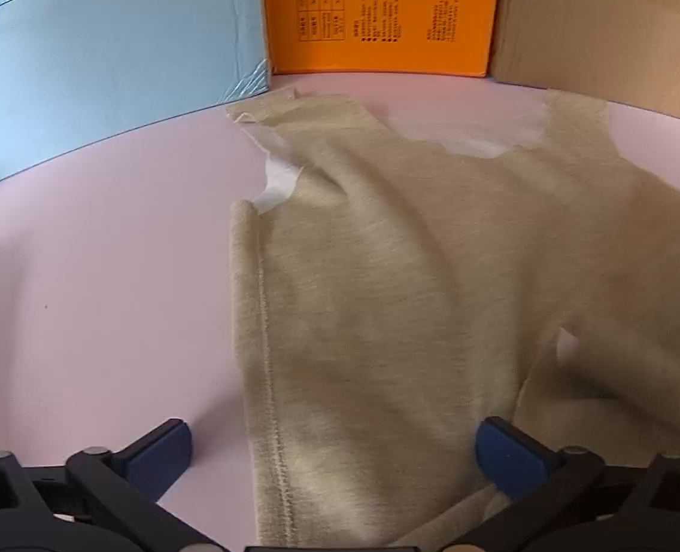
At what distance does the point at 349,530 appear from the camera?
114 millimetres

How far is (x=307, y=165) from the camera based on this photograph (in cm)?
26.0

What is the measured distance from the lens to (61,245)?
217 mm

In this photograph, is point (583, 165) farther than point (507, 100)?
No

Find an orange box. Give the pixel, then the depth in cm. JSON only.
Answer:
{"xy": [378, 0], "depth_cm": 33.1}

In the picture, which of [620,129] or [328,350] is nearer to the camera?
[328,350]

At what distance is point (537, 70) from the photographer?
365mm

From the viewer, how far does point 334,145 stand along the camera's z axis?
0.906 feet

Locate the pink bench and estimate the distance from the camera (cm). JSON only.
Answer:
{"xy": [90, 287], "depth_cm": 19.2}

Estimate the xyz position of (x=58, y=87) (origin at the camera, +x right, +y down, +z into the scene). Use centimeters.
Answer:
(-20.0, -14.2, 25.7)

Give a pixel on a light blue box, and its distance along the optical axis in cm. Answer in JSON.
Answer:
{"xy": [63, 78], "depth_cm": 25.4}

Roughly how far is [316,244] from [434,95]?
0.22 meters

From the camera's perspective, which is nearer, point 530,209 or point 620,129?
point 530,209

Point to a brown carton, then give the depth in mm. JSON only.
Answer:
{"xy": [643, 23], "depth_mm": 312}

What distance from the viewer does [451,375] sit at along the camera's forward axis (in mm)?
150

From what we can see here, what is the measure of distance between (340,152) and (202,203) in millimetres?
89

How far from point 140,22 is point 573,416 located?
339 millimetres

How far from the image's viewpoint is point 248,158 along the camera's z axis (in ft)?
0.88

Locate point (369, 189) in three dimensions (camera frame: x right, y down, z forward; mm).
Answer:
(16, -47, 238)

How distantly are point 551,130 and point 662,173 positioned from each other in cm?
10.0

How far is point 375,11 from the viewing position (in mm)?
338
